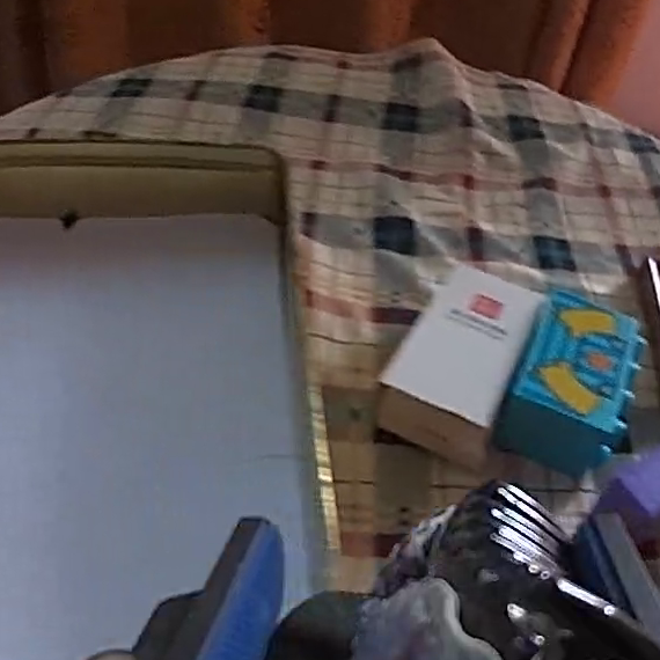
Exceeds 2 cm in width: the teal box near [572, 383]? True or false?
true
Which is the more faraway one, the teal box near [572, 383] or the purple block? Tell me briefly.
The more distant is the teal box.
